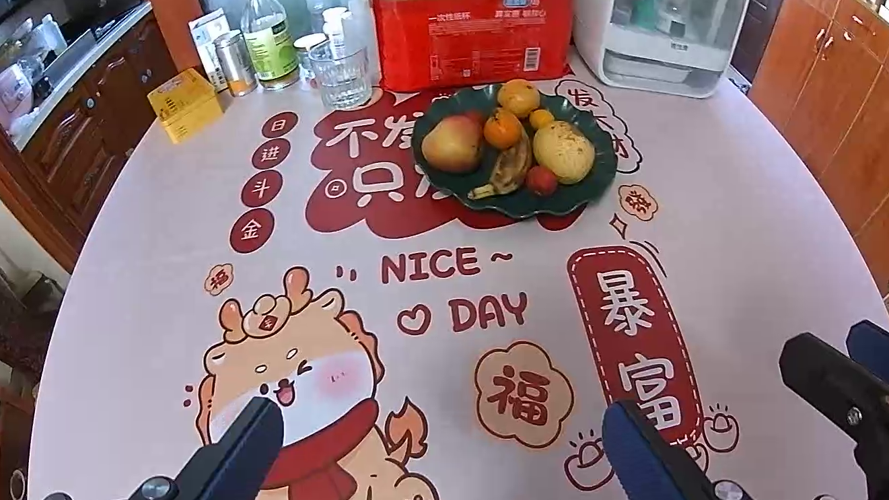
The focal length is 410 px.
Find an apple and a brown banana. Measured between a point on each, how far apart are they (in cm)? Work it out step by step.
Apple: pixel (452, 145), depth ≈ 40.0 cm
Brown banana: pixel (509, 168), depth ≈ 40.9 cm
Offset across the image ≈ 6.3 cm
Depth offset = 40.9 - 40.0 = 0.9 cm
Straight-line distance = sqrt(offset across the image^2 + depth offset^2) = sqrt(6.3^2 + 0.9^2) = 6.4 cm
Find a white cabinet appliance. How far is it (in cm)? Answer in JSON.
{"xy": [663, 2], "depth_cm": 43.2}
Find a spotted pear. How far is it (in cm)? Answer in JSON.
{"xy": [565, 151], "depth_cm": 39.5}
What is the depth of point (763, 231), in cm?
40.6
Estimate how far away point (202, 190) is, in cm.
47.2
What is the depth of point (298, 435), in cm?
30.9
